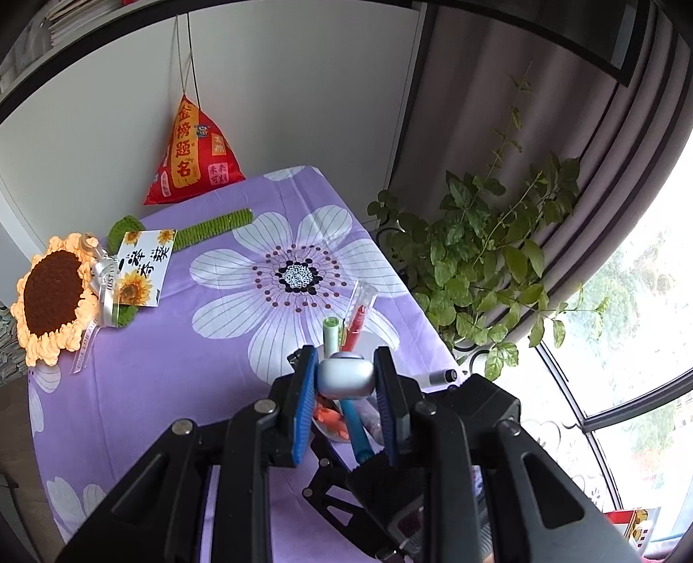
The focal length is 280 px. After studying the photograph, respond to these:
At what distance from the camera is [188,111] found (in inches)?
14.00

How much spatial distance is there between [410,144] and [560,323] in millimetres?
661

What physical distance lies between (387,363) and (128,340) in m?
0.305

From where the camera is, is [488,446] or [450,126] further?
[450,126]

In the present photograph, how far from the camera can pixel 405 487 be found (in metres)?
0.078

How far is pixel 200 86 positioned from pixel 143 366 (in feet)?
1.615

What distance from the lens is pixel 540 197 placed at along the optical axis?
0.442 metres

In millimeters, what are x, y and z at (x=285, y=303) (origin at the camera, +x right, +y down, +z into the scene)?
(-65, 24, 293)

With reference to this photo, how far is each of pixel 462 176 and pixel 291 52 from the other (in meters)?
0.520

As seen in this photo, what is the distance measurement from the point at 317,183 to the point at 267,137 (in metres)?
0.266

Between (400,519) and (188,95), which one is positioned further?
(188,95)

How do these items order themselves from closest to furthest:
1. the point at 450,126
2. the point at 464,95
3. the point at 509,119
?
the point at 509,119
the point at 464,95
the point at 450,126

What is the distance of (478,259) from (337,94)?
0.490 m

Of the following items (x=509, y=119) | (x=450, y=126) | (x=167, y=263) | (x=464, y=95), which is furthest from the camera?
(x=450, y=126)

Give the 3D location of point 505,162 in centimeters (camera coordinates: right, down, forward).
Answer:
(32.5, -24.7, 46.2)

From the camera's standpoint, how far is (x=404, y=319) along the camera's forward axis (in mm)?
293

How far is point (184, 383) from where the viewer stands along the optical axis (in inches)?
9.03

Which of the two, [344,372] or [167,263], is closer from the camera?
[344,372]

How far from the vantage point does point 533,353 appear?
2.863 feet

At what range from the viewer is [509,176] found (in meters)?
0.468

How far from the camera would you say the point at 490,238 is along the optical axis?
482mm

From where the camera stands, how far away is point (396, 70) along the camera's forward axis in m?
0.540

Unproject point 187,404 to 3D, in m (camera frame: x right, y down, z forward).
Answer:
(-0.156, 0.119, 0.219)
